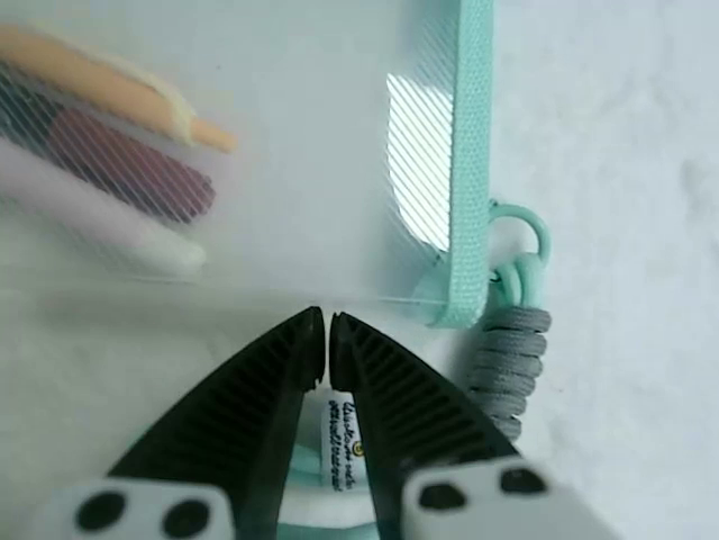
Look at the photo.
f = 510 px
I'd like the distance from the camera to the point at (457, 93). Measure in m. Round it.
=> 0.16
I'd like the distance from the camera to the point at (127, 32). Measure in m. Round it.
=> 0.16
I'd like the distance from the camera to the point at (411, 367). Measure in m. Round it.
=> 0.11
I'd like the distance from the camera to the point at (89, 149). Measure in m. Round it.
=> 0.15
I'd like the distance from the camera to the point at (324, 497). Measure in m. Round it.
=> 0.15
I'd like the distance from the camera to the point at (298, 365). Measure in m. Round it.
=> 0.12
